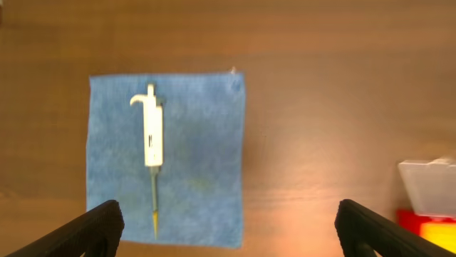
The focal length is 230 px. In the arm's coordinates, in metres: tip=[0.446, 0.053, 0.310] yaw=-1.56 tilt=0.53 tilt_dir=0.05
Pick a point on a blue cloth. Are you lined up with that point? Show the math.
Blue cloth: at (200, 185)
Spot straight below the gripper: (238, 160)
Gap right in the picture ≈ -0.064 m
Gap up in the picture ≈ -0.045 m
Picture right, in the arm's axes = (cos(yaw), sin(yaw)) = (cos(-1.56), sin(-1.56)) = (0.011, -1.000)
Picture up, in the arm's axes = (-sin(yaw), cos(yaw)) = (1.000, 0.011)
Move = gap right · picture right + gap up · picture up = -0.064 · (0.011, -1.000) + (-0.045) · (1.000, 0.011) = (-0.046, 0.064) m
Goal = tip + move = (0.446, 0.053) + (-0.046, 0.064) = (0.400, 0.117) m
Distance to move = √((-0.046)² + 0.064²) = 0.079 m
Lined up (within 0.02 m)? 0.079 ≥ 0.02, so no
